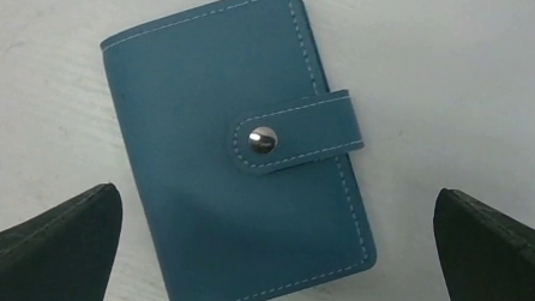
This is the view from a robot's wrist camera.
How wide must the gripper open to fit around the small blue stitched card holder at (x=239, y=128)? Around 0.078 meters
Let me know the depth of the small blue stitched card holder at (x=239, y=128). Around 0.173 meters
